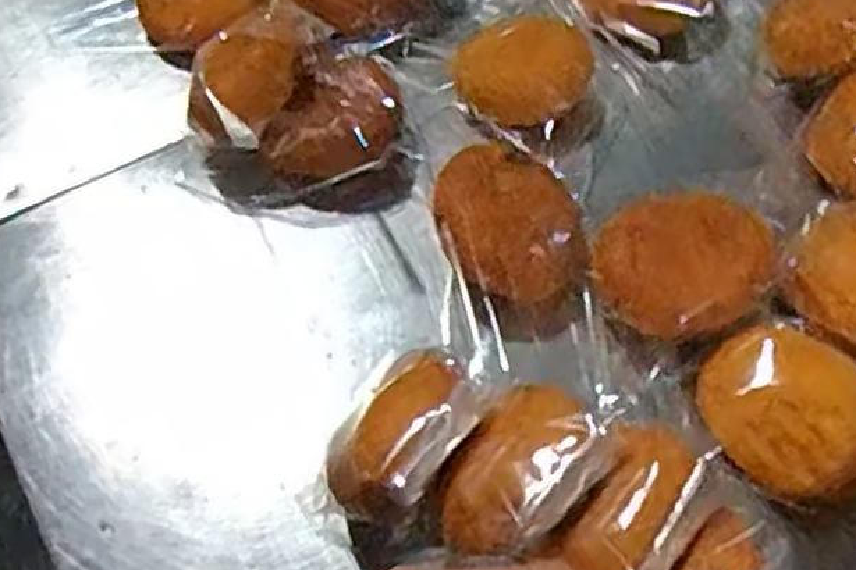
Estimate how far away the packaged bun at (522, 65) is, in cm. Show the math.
Edges: (449, 72), (594, 72)
True size ≈ 9.3 cm
Size in pixels = 594 − 449 = 145 px
Focal length ≈ 970 px
Depth = focal length × true size ÷ size in pixels = 970 × 9.3 ÷ 145 = 62.2 cm
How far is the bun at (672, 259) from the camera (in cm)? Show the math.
Edges: (590, 265), (778, 265)
True size ≈ 10.4 cm
Size in pixels = 778 − 590 = 188 px
Depth = focal length × true size ÷ size in pixels = 970 × 10.4 ÷ 188 = 53.7 cm
